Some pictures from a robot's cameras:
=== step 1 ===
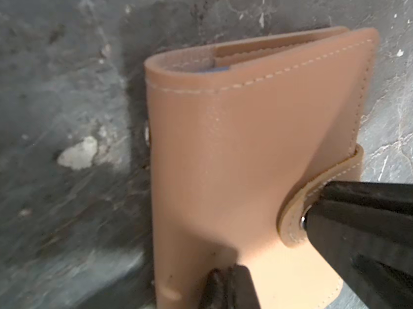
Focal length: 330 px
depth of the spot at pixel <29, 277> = 8.0 cm.
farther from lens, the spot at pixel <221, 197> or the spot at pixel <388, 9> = The spot at pixel <388, 9>.
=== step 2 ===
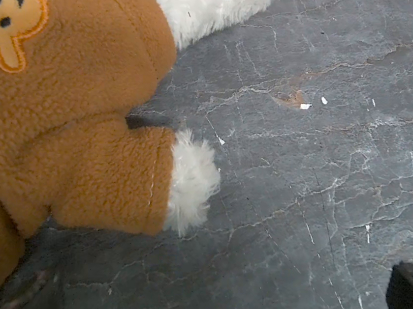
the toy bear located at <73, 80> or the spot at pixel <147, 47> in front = The toy bear located at <73, 80>.
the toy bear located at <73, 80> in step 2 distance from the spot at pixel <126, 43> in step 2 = 3.0 cm.
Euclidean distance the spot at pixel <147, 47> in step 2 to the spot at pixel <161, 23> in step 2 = 1.3 cm.
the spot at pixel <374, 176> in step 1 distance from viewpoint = 17.2 cm.
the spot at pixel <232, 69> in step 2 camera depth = 21.5 cm.
